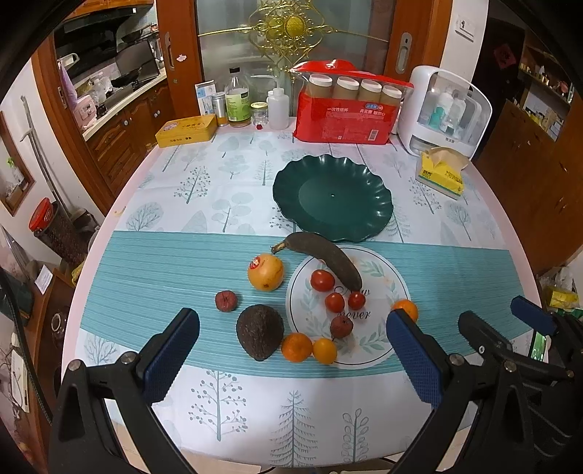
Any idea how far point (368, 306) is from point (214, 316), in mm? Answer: Around 236mm, point to point.
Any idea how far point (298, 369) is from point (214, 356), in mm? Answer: Around 118mm, point to point.
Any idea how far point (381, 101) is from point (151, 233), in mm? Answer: Around 630mm, point to point.
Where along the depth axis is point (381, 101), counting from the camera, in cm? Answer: Somewhere near 45.9cm.
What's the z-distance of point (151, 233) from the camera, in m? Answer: Maybe 0.388m.
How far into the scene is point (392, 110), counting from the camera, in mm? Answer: I'd estimate 470mm.
